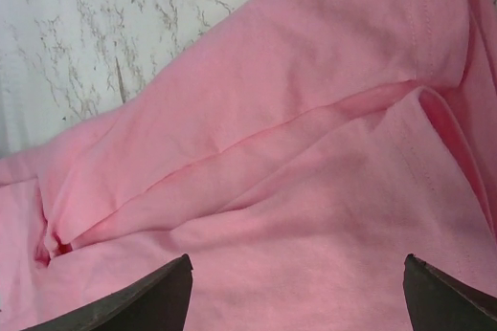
L/R offset from the gripper to the pink cloth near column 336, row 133 ... right by 20 millimeters
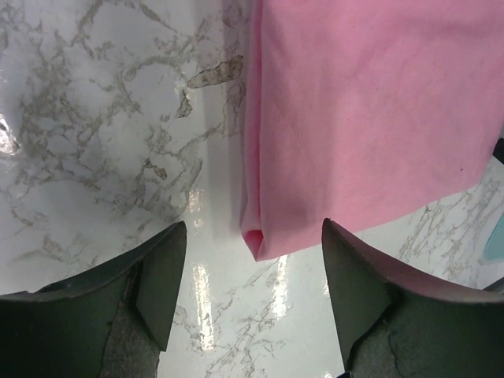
L/R offset from the gripper to the pink cloth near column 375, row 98 ... right by 61 millimeters
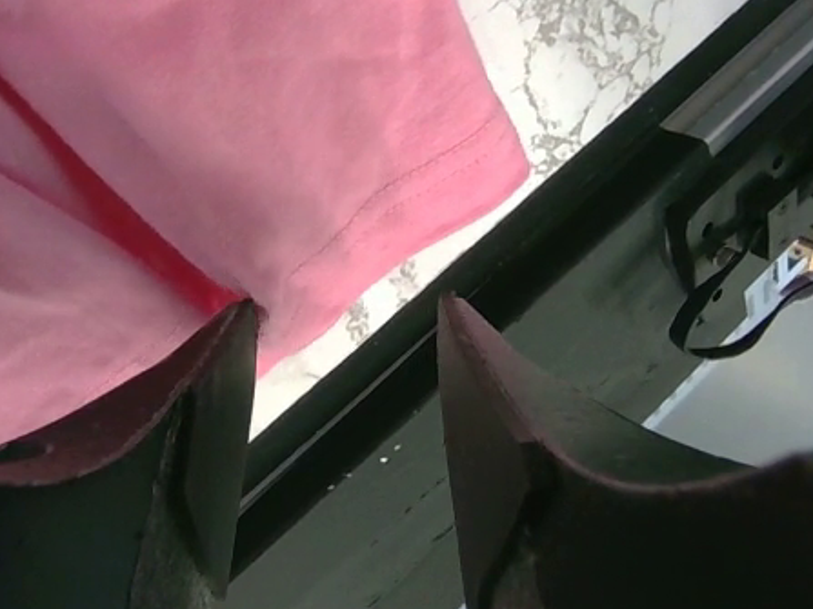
L/R offset from the gripper to the pink cloth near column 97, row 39 ... left by 43 millimeters
